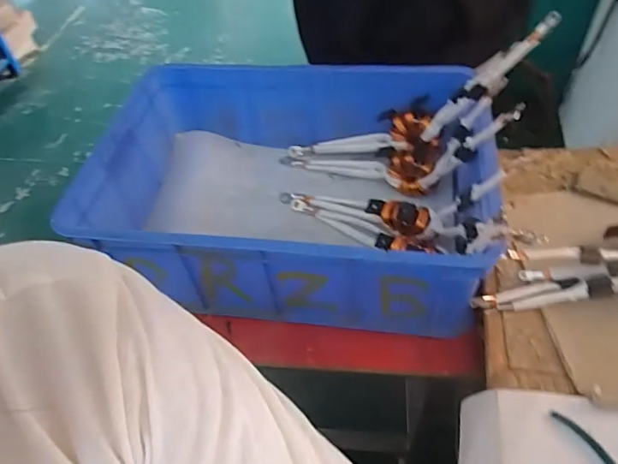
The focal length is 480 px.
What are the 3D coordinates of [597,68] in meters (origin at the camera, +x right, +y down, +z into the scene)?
(0.989, -0.563, 1.664)

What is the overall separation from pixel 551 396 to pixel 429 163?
42.2cm

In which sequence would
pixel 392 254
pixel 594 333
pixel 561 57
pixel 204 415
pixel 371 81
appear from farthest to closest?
1. pixel 561 57
2. pixel 371 81
3. pixel 594 333
4. pixel 392 254
5. pixel 204 415

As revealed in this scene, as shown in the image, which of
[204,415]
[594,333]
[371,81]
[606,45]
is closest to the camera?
[204,415]

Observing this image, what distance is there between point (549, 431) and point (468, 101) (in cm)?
50.7

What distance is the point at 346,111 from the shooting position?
0.934 meters

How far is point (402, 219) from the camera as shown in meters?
0.766

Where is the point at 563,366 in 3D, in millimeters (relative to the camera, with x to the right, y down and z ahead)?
(336, 178, 639)

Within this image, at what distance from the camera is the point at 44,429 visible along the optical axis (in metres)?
0.175

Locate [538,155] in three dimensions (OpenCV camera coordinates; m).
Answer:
(0.423, -0.141, 0.892)

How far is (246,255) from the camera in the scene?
649mm

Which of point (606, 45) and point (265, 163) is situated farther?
point (606, 45)

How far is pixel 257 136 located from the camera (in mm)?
1032

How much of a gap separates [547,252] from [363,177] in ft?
1.226

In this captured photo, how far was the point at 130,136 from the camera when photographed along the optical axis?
90.2cm

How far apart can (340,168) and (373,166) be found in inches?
2.91

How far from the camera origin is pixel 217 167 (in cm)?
100.0

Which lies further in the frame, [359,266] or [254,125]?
[254,125]

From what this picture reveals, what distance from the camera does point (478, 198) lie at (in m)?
0.669

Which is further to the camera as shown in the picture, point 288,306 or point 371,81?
point 371,81

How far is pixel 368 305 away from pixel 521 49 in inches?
17.23

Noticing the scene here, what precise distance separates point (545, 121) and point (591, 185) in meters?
1.330

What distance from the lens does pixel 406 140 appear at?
35.27 inches
